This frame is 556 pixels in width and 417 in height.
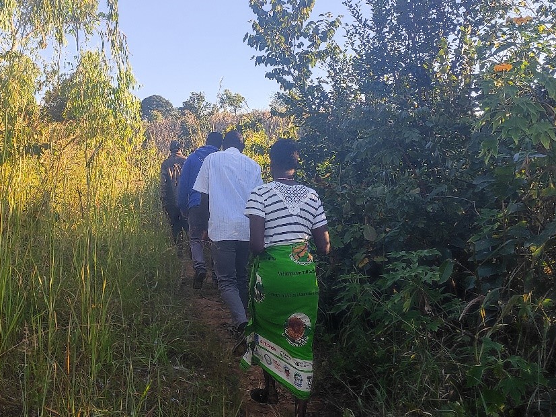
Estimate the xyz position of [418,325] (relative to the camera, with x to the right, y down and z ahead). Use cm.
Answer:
(72, 61, 260)

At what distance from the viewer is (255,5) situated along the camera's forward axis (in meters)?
4.61

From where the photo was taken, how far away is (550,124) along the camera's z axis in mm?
1944

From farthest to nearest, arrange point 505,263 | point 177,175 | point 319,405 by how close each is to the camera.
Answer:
1. point 177,175
2. point 319,405
3. point 505,263

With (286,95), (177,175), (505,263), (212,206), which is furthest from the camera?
(177,175)

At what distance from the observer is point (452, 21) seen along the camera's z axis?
12.3 feet

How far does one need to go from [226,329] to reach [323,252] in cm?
151

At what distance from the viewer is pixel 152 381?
2.40 metres

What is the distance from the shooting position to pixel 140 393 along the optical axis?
232 cm

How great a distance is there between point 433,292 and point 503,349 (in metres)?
0.46

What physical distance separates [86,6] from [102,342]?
2.51 m

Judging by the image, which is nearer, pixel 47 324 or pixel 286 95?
pixel 47 324

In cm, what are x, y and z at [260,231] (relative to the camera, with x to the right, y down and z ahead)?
(-11, 13, 272)

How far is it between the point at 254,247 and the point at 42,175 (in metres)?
1.22

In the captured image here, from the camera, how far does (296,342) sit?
2624 millimetres

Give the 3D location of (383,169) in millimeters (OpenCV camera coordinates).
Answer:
(742, -282, 3526)

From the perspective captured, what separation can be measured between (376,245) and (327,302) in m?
0.74

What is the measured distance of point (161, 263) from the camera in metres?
4.89

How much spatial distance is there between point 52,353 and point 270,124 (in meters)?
6.29

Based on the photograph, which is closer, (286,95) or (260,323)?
(260,323)

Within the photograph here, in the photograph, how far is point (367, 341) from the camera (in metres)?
3.07

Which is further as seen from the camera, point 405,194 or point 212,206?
point 212,206

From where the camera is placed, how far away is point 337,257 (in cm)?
391
